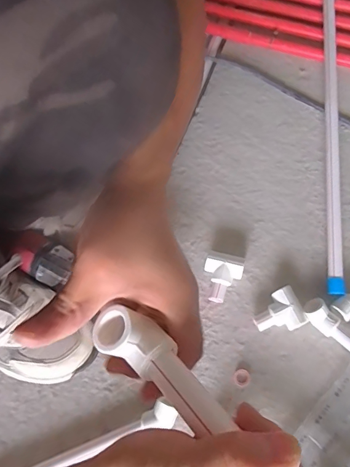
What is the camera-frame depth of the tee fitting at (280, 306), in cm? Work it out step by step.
Edges: (256, 327), (300, 303)
Physical size across the line of sight: about 6.6 cm
Size in the image = sqrt((300 - 256)^2 + (327 - 303)^2) = 50 px
Focal length: about 390 px
Depth = focal length * physical size / size in the image = 390 * 6.6 / 50 = 51.5 cm
